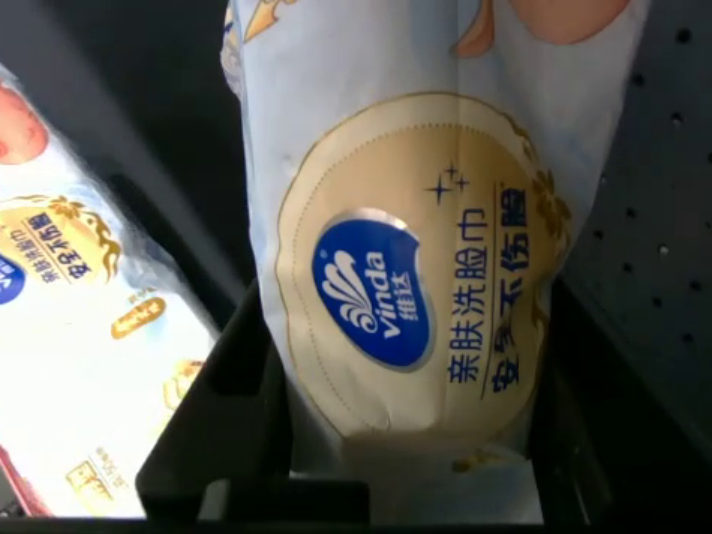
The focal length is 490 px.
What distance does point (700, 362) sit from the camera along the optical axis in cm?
27.0

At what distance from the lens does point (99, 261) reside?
17.0cm

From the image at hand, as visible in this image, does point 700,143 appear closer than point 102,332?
No

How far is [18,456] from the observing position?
14.6cm

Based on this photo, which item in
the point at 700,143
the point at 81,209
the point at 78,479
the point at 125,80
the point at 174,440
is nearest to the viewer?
the point at 174,440

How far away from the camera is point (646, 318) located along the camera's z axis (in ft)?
0.927

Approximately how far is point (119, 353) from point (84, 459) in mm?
33

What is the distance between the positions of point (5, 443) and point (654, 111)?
0.295 meters

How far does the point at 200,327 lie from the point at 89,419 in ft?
0.145

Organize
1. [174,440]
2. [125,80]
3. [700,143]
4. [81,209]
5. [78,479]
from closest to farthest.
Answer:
[174,440], [78,479], [81,209], [700,143], [125,80]

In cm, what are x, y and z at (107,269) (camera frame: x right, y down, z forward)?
(-8.6, 0.1, 17.0)

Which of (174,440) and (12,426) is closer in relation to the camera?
(174,440)

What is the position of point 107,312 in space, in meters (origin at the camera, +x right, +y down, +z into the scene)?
(-0.083, 0.016, 0.164)

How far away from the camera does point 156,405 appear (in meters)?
0.157

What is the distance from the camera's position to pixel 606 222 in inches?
10.89

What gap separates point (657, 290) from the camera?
0.271 m

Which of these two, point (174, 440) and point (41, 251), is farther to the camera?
point (41, 251)

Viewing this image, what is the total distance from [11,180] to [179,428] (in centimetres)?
15.4

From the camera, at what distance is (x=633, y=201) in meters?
0.261

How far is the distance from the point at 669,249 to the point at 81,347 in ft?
0.910

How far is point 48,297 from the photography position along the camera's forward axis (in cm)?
16.0

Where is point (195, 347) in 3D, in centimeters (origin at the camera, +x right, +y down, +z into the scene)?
(-5.6, 2.8, 17.1)
